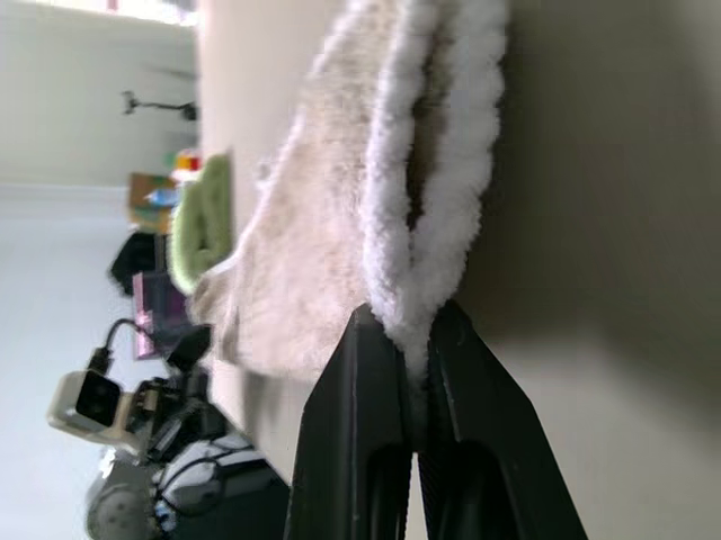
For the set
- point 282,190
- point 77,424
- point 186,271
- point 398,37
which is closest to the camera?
point 398,37

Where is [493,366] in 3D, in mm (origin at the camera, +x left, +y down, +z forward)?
(-21, 15, 68)

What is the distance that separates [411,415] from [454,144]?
0.155ft

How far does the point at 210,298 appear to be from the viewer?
34.8 cm

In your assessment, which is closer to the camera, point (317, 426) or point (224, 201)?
point (317, 426)

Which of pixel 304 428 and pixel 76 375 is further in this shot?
pixel 76 375

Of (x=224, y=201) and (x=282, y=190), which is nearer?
(x=282, y=190)

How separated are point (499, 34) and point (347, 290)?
6.6 cm

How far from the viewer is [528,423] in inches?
2.48

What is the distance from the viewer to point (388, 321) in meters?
0.071

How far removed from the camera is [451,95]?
0.084 m

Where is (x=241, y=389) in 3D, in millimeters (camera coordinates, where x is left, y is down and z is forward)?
(117, 122, 446)

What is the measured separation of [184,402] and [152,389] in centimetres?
2.8

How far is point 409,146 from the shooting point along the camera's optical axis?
80 millimetres

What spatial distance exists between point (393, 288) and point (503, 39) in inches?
2.22

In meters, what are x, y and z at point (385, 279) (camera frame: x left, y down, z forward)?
(-0.004, 0.002, 0.073)

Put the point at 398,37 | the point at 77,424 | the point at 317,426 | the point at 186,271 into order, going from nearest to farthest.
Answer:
the point at 317,426, the point at 398,37, the point at 77,424, the point at 186,271

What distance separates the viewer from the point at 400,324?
71 mm

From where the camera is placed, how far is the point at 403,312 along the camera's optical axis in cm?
7.1

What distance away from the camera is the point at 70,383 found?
34.7cm

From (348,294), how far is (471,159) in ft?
0.164

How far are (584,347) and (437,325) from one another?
3.9 centimetres

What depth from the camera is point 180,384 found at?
0.394 metres
